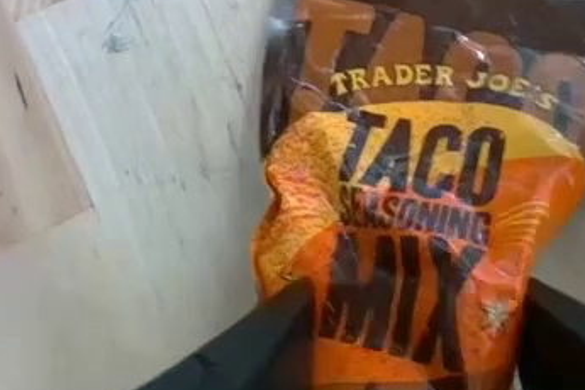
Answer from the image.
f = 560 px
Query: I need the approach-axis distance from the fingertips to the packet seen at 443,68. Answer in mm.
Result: 10 mm.
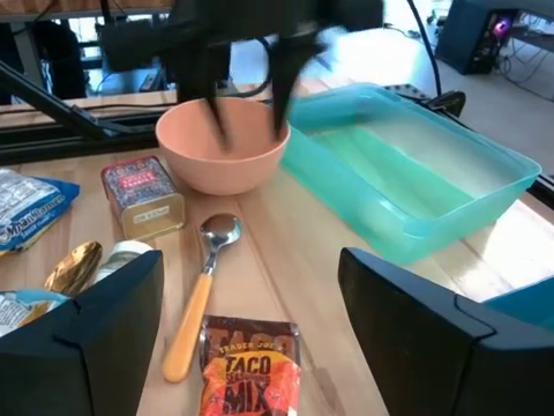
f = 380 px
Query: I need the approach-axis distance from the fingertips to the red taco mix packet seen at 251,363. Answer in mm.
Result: 122 mm.
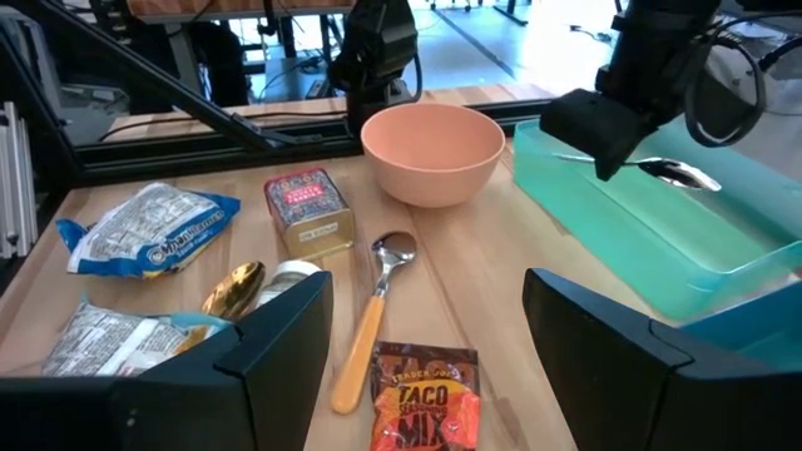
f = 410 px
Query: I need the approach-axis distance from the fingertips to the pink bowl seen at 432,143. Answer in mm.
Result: 397 mm.
